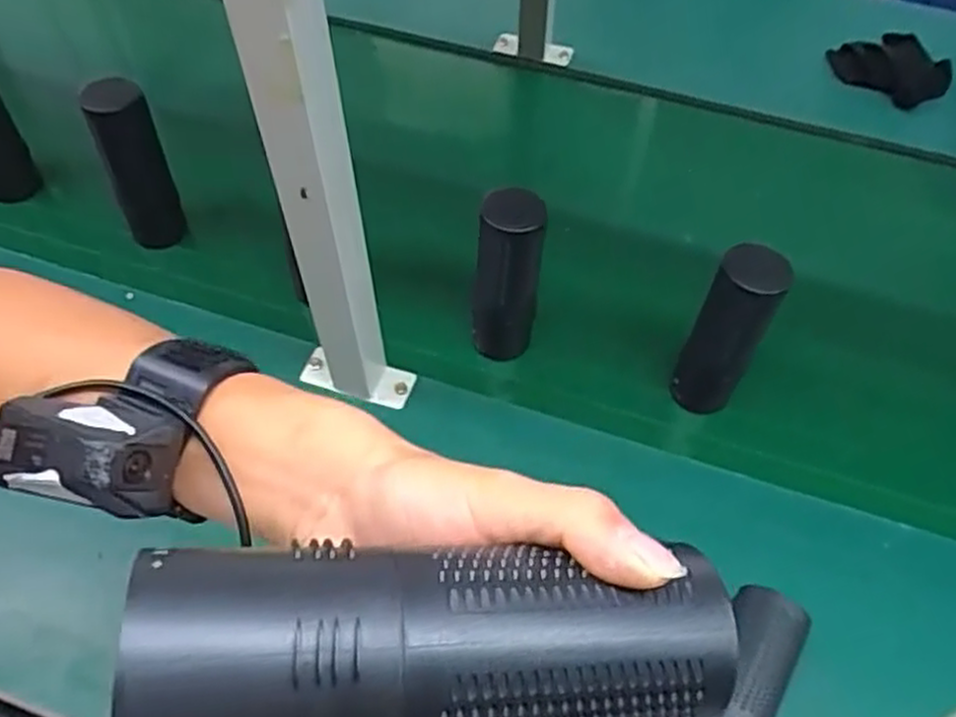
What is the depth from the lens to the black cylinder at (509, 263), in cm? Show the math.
Edges: (515, 187), (501, 360)
True size parallel to the image plane ≈ 15.4 cm
Size in the image = √((515 - 501)² + (360 - 187)²) = 174 px
Focal length ≈ 760 px
Distance = focal length × true size / size in the image = 760 × 15.4 / 174 = 67.3 cm
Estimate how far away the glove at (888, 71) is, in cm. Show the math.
Edges: (840, 45), (945, 93)
True size parallel to the image plane ≈ 15.1 cm
Size in the image = √((945 - 840)² + (93 - 45)²) = 115 px
Distance = focal length × true size / size in the image = 760 × 15.1 / 115 = 99.8 cm
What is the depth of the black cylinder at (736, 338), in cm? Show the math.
Edges: (769, 247), (687, 410)
True size parallel to the image plane ≈ 15.4 cm
Size in the image = √((769 - 687)² + (410 - 247)²) = 182 px
Distance = focal length × true size / size in the image = 760 × 15.4 / 182 = 64.3 cm
